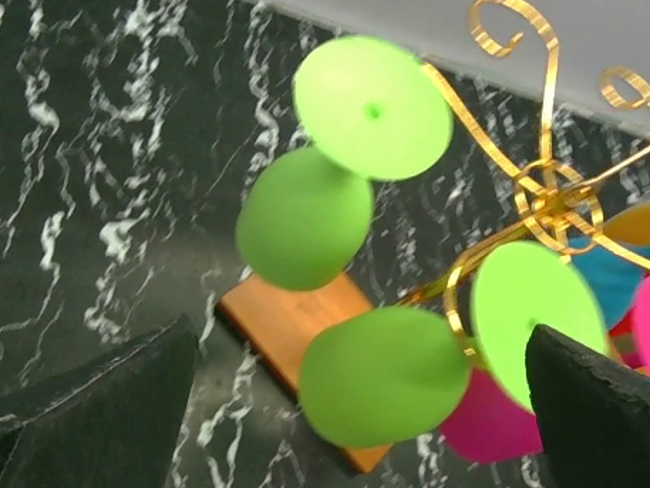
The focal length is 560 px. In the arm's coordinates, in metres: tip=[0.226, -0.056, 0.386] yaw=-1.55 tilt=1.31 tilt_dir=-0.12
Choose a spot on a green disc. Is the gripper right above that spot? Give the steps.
Green disc: pixel (370, 110)
Where the gripper would land: (155, 442)
Offset right in the picture ≈ 0.033 m
Offset up in the picture ≈ 0.123 m
Picture right, in the arm's axes = (cos(yaw), sin(yaw)) = (cos(-1.55), sin(-1.55)) = (0.021, -1.000)
Picture up, in the arm's axes = (-sin(yaw), cos(yaw)) = (1.000, 0.021)
Move = offset right × picture right + offset up × picture up = 0.033 × (0.021, -1.000) + 0.123 × (1.000, 0.021) = (0.124, -0.030) m
Target = tip + move = (0.226, -0.056) + (0.124, -0.030) = (0.350, -0.086) m
Length of the move = √(0.124² + (-0.030)²) = 0.128 m
Lined up (within 0.02 m)? 0.128 ≥ 0.02, so no
